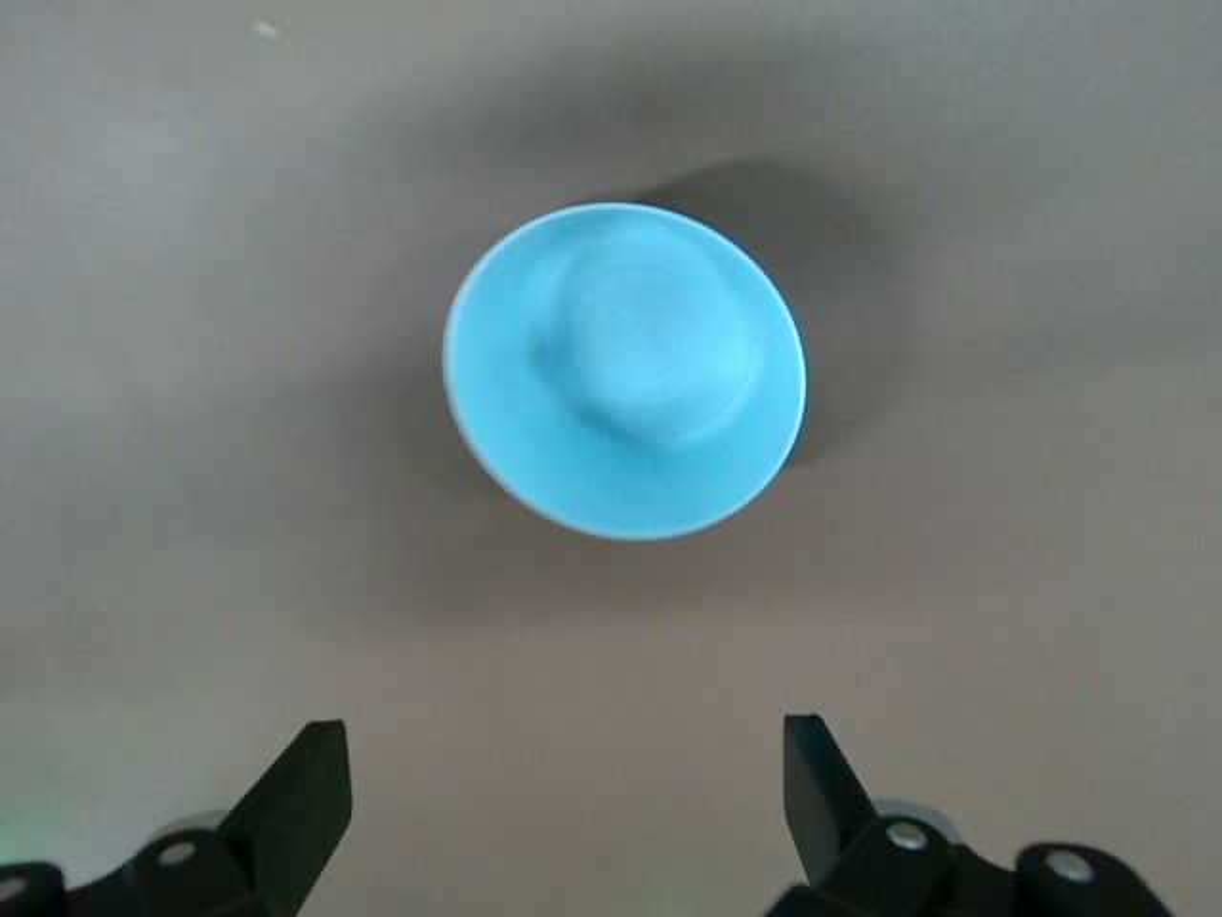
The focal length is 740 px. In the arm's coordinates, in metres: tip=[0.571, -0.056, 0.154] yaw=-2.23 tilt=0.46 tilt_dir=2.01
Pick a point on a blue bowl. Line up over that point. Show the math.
Blue bowl: pixel (625, 371)
Going straight down, the gripper lands at: (670, 415)
Error right in the image ≈ -0.018 m
Error up in the image ≈ 0.018 m
Image right, in the arm's axes = (cos(yaw), sin(yaw)) = (cos(-2.23), sin(-2.23)) = (-0.612, -0.790)
Image up, in the arm's axes = (-sin(yaw), cos(yaw)) = (0.790, -0.612)
Move = error right · image right + error up · image up = -0.018 · (-0.612, -0.790) + 0.018 · (0.790, -0.612) = (0.025, 0.003) m
Goal = tip + move = (0.571, -0.056) + (0.025, 0.003) = (0.596, -0.053) m
Length of the move = √(0.025² + 0.003²) = 0.025 m
Lined up to begin with (within 0.02 m)? 0.025 ≥ 0.02, so no
